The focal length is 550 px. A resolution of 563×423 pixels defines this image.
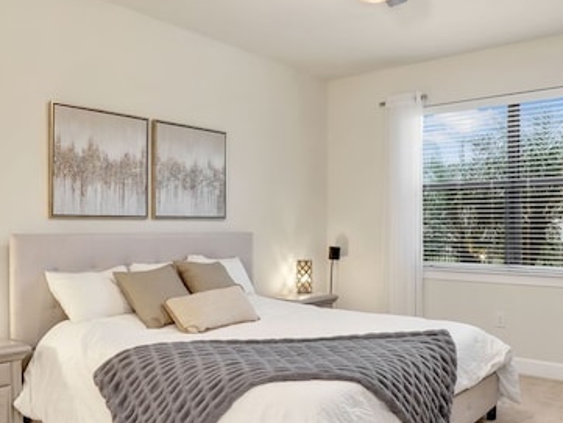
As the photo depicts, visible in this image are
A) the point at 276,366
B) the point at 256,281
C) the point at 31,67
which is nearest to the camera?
the point at 276,366

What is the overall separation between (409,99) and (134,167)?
8.50 ft

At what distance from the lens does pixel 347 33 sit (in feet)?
14.1

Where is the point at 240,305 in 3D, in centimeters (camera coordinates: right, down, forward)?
(-25, 57, 332)

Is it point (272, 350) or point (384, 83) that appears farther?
point (384, 83)

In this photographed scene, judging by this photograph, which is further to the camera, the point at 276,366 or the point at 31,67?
the point at 31,67

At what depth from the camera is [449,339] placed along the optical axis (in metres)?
2.90

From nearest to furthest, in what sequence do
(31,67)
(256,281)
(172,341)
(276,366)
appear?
(276,366) < (172,341) < (31,67) < (256,281)

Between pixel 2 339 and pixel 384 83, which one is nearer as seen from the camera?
pixel 2 339

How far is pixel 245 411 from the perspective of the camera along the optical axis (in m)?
1.97

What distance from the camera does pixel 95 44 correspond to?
367 cm

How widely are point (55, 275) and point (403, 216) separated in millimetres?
3050

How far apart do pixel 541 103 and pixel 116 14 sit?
3359 mm

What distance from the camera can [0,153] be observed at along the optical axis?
126 inches

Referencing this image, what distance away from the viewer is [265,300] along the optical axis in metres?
4.00

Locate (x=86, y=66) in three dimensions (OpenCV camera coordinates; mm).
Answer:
(-1272, -943, 3620)

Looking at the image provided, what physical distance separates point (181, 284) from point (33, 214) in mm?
985

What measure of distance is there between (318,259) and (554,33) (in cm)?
286

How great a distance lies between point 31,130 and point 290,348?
2062 millimetres

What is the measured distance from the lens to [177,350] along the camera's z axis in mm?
2522

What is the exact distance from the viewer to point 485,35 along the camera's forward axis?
14.2 feet

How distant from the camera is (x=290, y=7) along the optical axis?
12.5 feet

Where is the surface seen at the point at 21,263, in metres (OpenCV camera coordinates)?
(-1.49, 0.30, 3.14)
